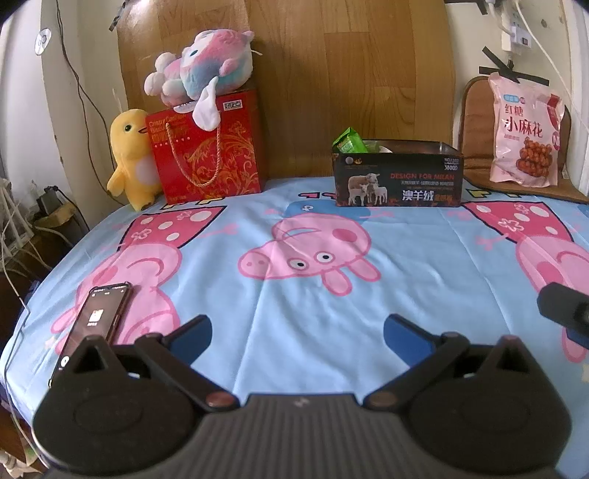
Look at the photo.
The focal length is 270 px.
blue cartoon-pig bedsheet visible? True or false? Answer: true
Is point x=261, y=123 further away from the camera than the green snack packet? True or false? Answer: true
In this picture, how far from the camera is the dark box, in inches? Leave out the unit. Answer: 14.5
